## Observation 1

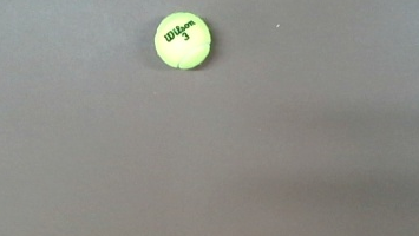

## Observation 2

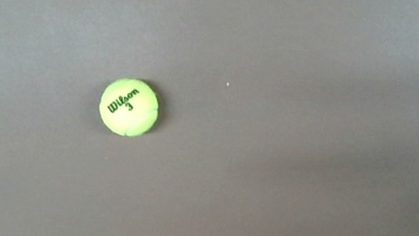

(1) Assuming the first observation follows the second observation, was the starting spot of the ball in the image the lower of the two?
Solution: yes
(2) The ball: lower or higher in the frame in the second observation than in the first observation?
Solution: lower
